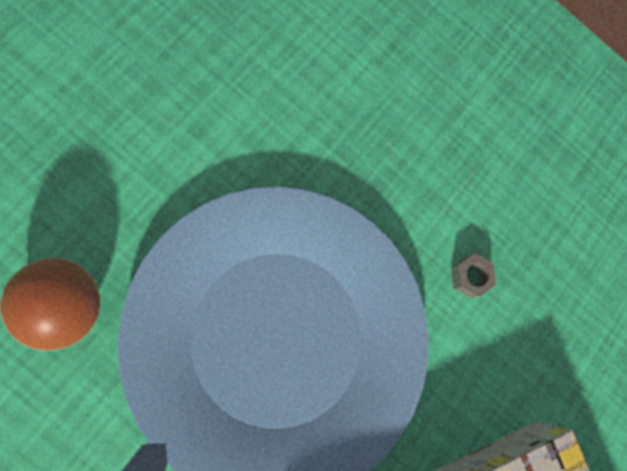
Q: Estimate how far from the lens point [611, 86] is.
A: Close to 0.463 metres.
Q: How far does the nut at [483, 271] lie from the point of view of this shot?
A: Its depth is about 0.404 metres.
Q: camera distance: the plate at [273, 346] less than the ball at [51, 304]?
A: No
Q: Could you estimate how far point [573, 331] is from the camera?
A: The camera is 0.417 metres from point [573, 331].
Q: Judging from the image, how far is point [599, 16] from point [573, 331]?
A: Just about 1.266 metres.
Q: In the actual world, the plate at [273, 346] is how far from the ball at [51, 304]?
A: approx 0.133 metres
